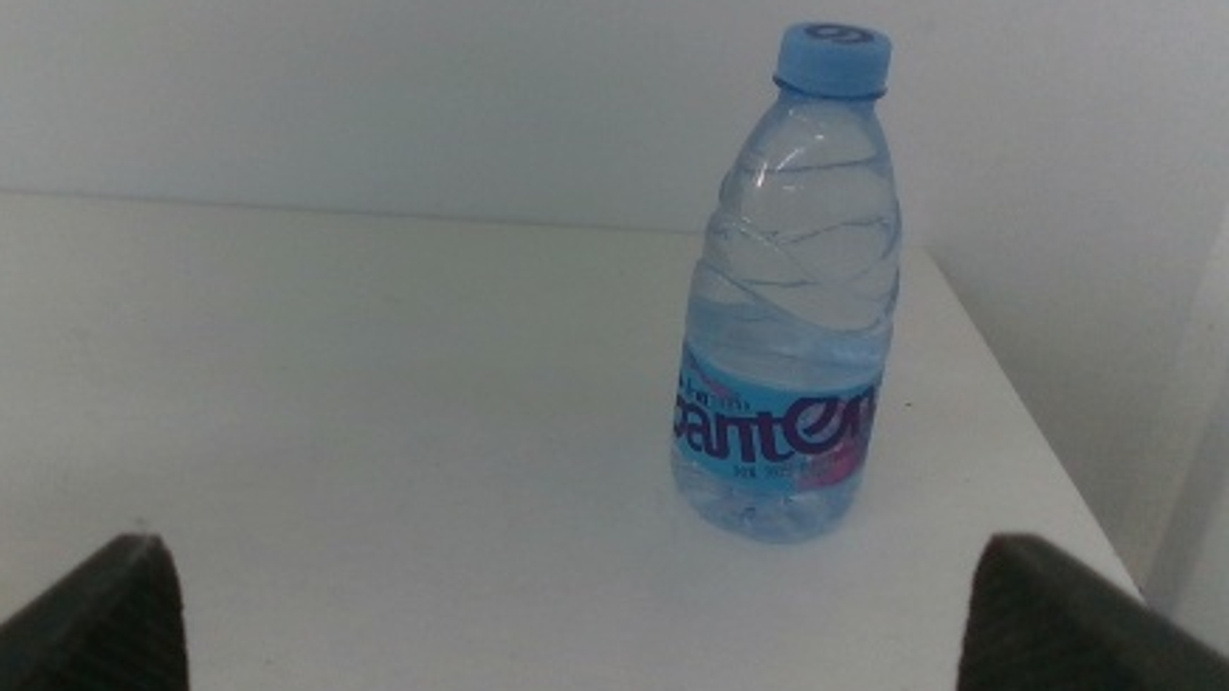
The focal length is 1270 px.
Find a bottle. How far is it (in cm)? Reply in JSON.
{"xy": [793, 289], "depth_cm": 37.1}
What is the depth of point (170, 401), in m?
0.465
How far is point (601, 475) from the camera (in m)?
0.444
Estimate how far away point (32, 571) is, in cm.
37.7
